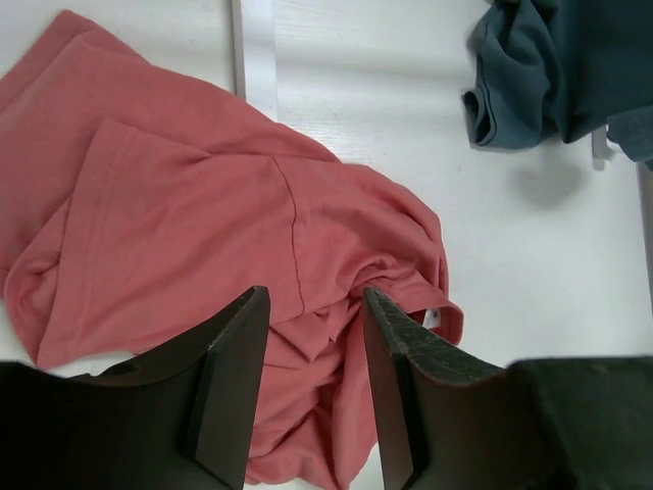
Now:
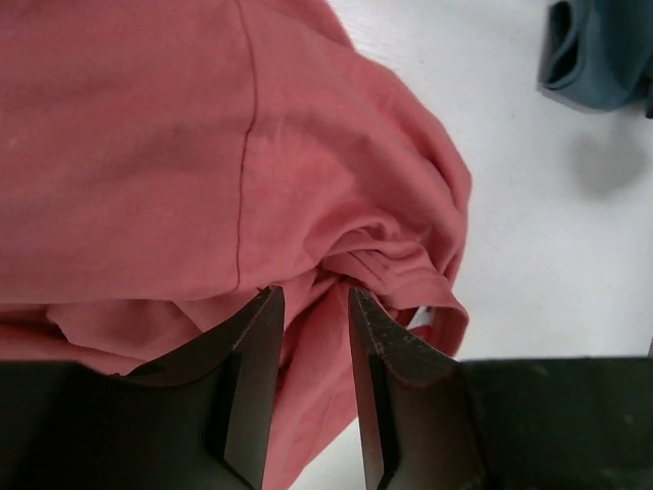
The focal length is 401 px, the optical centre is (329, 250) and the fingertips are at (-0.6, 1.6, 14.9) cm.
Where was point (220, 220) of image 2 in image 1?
[287, 274]
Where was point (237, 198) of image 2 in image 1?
[293, 260]
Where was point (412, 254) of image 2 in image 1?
[408, 275]
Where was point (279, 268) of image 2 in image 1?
[325, 298]
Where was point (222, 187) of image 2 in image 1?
[285, 256]
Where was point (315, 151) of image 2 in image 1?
[331, 225]
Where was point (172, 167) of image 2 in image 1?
[258, 251]
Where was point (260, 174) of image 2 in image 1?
[303, 244]
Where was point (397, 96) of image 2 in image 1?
[372, 180]
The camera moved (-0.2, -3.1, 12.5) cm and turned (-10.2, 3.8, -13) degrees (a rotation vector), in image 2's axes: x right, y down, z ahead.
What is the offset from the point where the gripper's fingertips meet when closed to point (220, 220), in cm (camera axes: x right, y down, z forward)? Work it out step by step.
In image 1: (287, 274)
Lens distortion: small
With the camera's turn undone = (287, 274) rotated by (10.2, -3.8, 13) degrees = (263, 190)
Shift in x = 263 − 220 = 43 px
Pixels from centre = 263 − 329 = -66 px
Depth = (focal length × move right − pixels from centre × move ahead) / shift = (401 × (-0.2) − (-66) × 12.5) / 43 = (-80.2 − (-825)) / 43 = 744.8 / 43 = 17.3 cm
Right of the camera = (x − centre x) × depth / focal length = (220 − 329) × 17.3 / 401 = -4.7 cm
Down from the camera = (y − centre y) × depth / focal length = (220 − 250) × 17.3 / 401 = -1.3 cm
Offset = (right, down, depth) − fingertips = (-4.7, -1.3, 17.3) − (-0.6, 1.6, 14.9) = (-4.1, -2.9, 2.4) cm
Between the fingers? no
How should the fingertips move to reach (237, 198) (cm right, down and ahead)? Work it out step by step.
In image 1: (293, 260)
Lens distortion: small
With the camera's turn undone = (293, 260) rotated by (10.2, -3.8, 13) degrees = (272, 177)
Shift in x = 272 − 237 = 35 px
Pixels from centre = 272 − 329 = -57 px
Depth = (focal length × move right − pixels from centre × move ahead) / shift = (401 × (-0.2) − (-57) × 12.5) / 35 = (-80.2 − (-712.5)) / 35 = 632.3 / 35 = 18.1 cm
Right of the camera = (x − centre x) × depth / focal length = (237 − 329) × 18.1 / 401 = -4.2 cm
Down from the camera = (y − centre y) × depth / focal length = (198 − 250) × 18.1 / 401 = -2.3 cm
Offset = (right, down, depth) − fingertips = (-4.2, -2.3, 18.1) − (-0.6, 1.6, 14.9) = (-3.6, -3.9, 3.2) cm
Between the fingers? no
